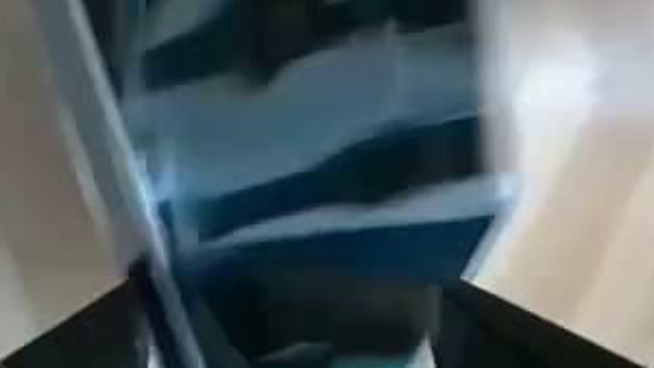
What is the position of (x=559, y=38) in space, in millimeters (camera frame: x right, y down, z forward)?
(75, -48, 248)

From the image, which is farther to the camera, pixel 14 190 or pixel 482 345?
pixel 14 190

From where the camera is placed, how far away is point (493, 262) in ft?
0.791

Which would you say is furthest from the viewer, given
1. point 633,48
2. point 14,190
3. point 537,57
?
point 633,48

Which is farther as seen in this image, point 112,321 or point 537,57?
point 537,57

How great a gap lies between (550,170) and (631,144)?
0.053 meters

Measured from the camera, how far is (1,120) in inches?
4.88

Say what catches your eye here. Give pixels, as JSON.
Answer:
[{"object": "case", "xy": [308, 181]}]

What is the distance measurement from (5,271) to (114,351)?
0.062m

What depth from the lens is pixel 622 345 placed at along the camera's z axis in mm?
315

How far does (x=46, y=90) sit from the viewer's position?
12.9 cm

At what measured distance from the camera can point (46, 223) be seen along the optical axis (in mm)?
133

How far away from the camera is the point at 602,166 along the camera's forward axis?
0.920ft

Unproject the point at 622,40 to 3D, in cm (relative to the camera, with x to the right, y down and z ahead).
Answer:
(10.4, -5.2, 27.5)

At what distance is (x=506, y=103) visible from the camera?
232 mm

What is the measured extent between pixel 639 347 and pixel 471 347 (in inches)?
10.31

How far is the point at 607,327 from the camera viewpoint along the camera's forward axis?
0.996ft

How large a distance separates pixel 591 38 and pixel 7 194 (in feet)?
0.682
